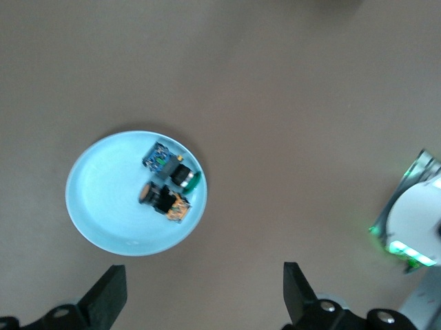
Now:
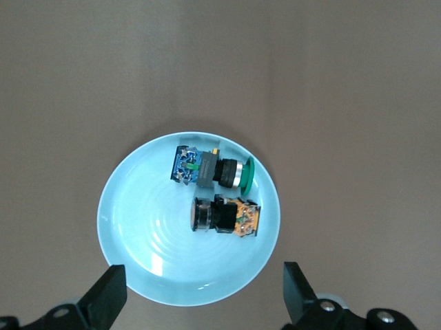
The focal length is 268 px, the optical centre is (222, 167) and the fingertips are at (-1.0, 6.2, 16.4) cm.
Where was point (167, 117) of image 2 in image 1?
[156, 118]
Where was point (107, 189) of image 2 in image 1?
[90, 151]
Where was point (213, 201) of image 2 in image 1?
[161, 189]
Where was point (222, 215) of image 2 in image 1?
[164, 201]
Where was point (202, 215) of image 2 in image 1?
[151, 195]
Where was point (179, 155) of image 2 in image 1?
[155, 150]
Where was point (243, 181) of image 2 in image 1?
[188, 186]
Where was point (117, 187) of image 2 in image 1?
[98, 151]
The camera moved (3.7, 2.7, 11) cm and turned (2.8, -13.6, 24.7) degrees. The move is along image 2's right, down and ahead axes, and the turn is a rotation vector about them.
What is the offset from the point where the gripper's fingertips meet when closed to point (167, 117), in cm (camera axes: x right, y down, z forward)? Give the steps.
Same point in image 1: (156, 118)
Lens distortion: small
Corrected for the turn = (156, 118) rotated by (-2.8, 13.6, -24.7) degrees = (208, 150)
Parallax in x = 208 - 167 = 41 px
Pixels from centre = 208 - 222 = -14 px
Depth = (focal length * move right - pixels from centre * move ahead) / parallax = (268 * 3.7 - (-14) * 11) / 41 = (991.6 - (-154)) / 41 = 1145.6 / 41 = 27.9 cm
Right of the camera = (x - centre x) * depth / focal length = (167 - 222) * 27.9 / 268 = -5.7 cm
Down from the camera = (y - centre y) * depth / focal length = (117 - 167) * 27.9 / 268 = -5.2 cm
From the fingertips = (right, down, depth) - fingertips = (-5.7, -5.2, 27.9) - (-1.0, 6.2, 16.4) = (-4.7, -11.4, 11.5) cm
Between the fingers? no
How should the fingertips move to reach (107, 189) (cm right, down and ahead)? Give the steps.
Same point in image 1: (90, 151)
Lens distortion: small
Corrected for the turn = (90, 151) rotated by (-2.8, 13.6, -24.7) degrees = (168, 204)
Parallax in x = 168 - 107 = 61 px
Pixels from centre = 168 - 222 = -54 px
Depth = (focal length * move right - pixels from centre * move ahead) / parallax = (268 * 3.7 - (-54) * 11) / 61 = (991.6 - (-594)) / 61 = 1585.6 / 61 = 26.0 cm
Right of the camera = (x - centre x) * depth / focal length = (107 - 222) * 26.0 / 268 = -11.2 cm
Down from the camera = (y - centre y) * depth / focal length = (189 - 167) * 26.0 / 268 = 2.1 cm
From the fingertips = (right, down, depth) - fingertips = (-11.2, 2.1, 26.0) - (-1.0, 6.2, 16.4) = (-10.2, -4.1, 9.6) cm
Between the fingers? no
